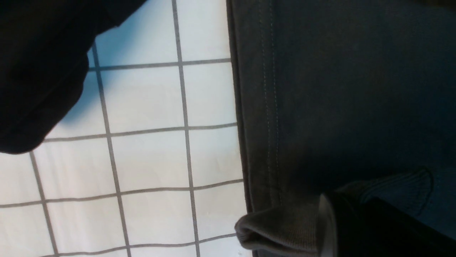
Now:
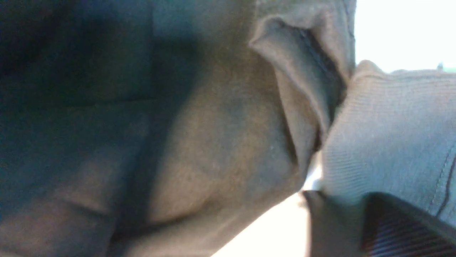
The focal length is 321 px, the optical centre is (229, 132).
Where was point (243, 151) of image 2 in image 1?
out of view
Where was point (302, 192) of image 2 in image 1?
out of view
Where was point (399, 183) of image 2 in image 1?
out of view
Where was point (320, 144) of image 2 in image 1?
out of view
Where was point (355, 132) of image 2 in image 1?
out of view
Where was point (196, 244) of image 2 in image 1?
out of view
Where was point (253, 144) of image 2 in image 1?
out of view
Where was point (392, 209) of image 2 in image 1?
on the gripper
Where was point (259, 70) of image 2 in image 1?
out of view
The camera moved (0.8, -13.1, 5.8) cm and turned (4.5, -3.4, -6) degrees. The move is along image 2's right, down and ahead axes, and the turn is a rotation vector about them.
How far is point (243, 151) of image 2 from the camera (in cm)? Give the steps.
Same point in image 1: out of view, so can't triangulate
Depth ~ 11.1 cm
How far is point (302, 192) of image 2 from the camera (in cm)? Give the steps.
Same point in image 1: out of view, so can't triangulate
Depth ~ 11.9 cm
